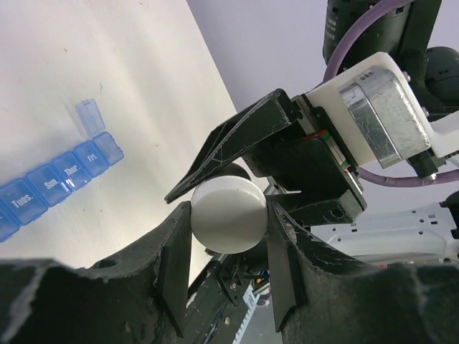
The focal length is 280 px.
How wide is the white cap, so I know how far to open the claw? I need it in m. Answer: 0.036
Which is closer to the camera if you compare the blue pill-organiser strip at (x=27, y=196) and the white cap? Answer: white cap
